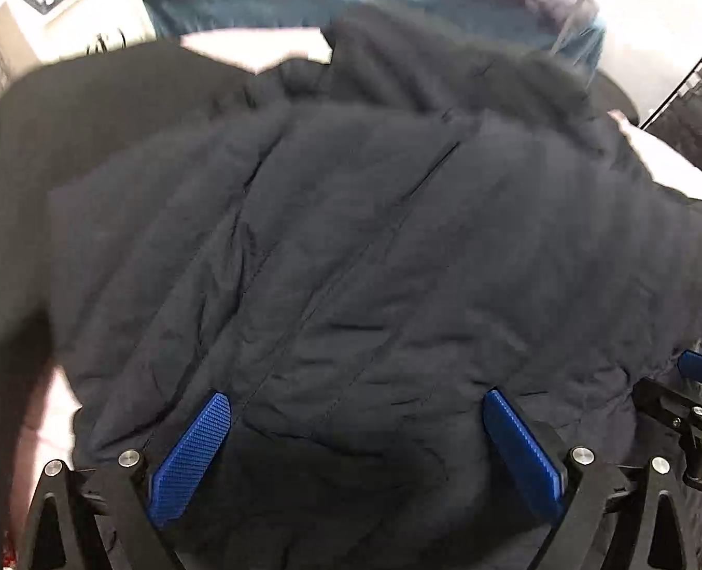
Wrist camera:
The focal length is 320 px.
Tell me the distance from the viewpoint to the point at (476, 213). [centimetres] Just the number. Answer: 11.4
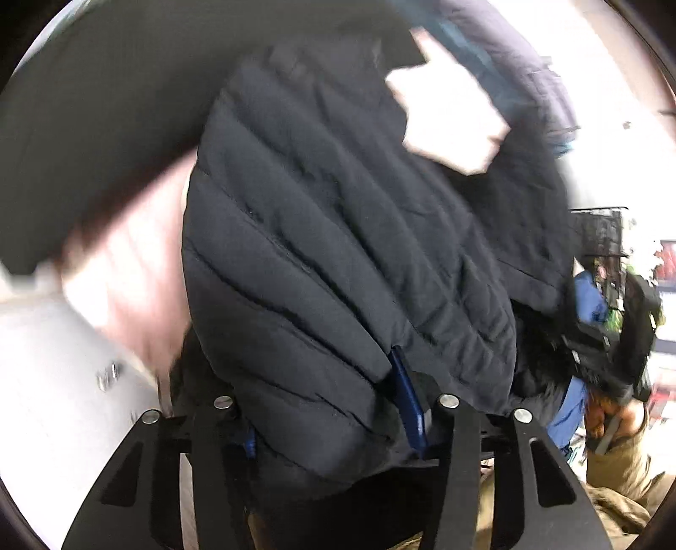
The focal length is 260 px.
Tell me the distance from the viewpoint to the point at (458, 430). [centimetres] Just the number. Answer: 6.2
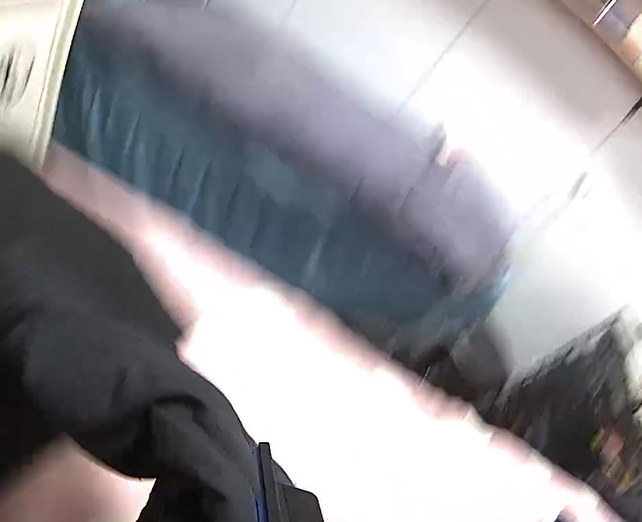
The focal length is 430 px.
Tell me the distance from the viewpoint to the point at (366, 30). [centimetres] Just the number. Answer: 148.3
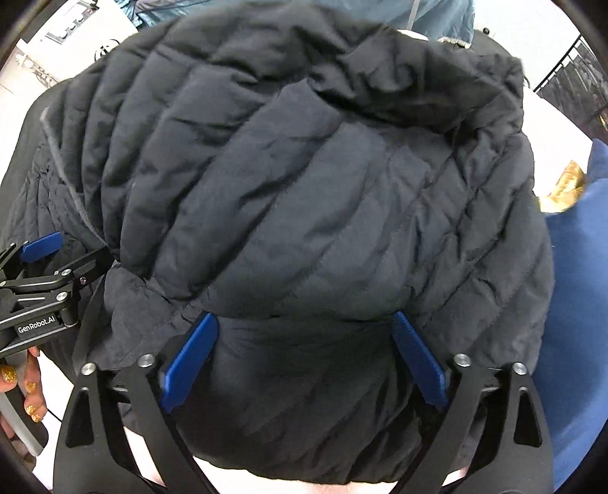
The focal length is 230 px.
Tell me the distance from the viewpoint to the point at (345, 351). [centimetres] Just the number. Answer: 10.0
